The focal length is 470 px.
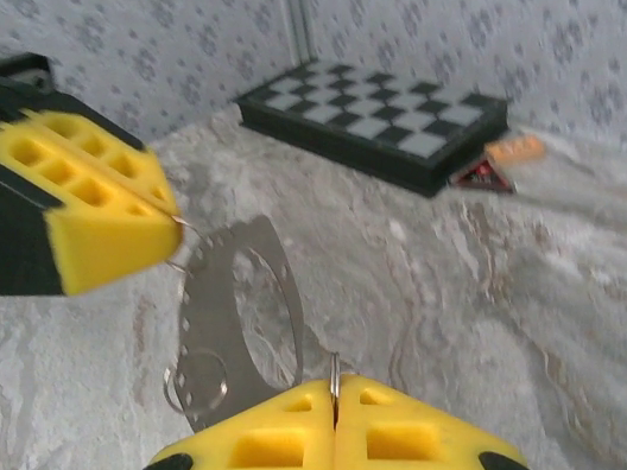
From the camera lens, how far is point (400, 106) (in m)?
0.60

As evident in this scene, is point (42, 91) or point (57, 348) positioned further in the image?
point (57, 348)

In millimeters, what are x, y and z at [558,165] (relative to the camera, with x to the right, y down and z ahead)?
(279, -79, 513)

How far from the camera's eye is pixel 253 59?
33.34 inches

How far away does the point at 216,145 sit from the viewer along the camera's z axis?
68.5 cm

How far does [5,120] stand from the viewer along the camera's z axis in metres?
0.16

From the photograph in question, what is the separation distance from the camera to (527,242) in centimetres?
43.1

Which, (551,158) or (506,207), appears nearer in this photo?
(506,207)

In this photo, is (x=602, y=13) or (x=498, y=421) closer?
(x=498, y=421)

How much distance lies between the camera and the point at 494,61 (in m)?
0.61

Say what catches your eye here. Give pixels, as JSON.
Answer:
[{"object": "keyring", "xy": [207, 298]}]

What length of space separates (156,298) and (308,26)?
0.62 m

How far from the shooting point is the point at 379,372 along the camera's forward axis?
14.04 inches

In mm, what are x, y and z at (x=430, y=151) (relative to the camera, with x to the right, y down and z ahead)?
(129, -92, 504)

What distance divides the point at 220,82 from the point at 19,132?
71.6cm

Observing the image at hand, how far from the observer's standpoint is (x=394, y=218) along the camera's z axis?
0.49 m

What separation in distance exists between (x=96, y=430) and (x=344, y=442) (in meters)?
0.36

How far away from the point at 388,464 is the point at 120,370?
0.39 meters
